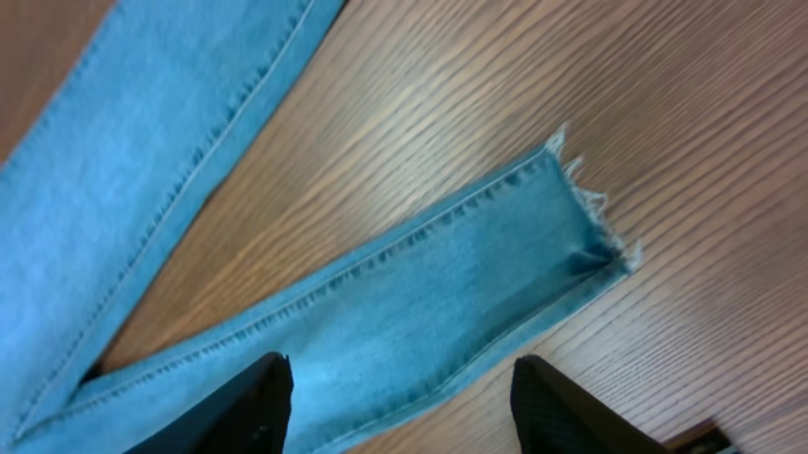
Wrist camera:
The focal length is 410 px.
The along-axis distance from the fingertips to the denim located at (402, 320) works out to 21.9 cm.
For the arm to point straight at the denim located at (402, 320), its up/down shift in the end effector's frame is 15.4 cm down.
